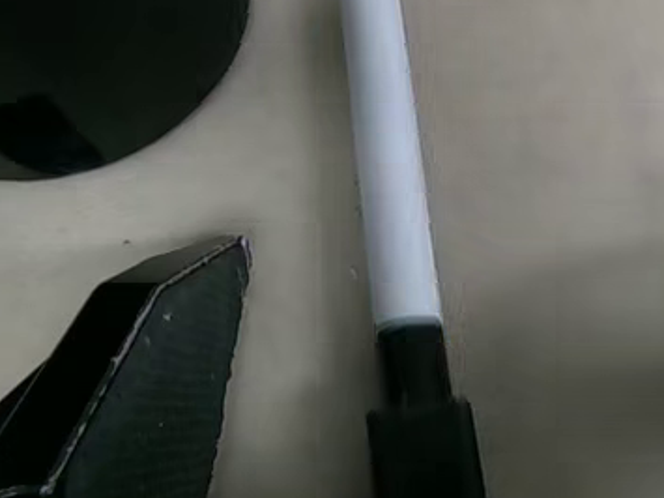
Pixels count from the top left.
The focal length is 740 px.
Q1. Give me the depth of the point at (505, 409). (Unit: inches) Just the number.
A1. 3.8

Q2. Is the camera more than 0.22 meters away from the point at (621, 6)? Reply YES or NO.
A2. NO.

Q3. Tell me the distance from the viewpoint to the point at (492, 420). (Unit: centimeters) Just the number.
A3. 9.7

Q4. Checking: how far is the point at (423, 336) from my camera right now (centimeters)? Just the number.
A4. 9.2

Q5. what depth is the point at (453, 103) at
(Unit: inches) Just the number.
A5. 4.5

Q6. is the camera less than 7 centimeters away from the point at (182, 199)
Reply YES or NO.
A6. NO.

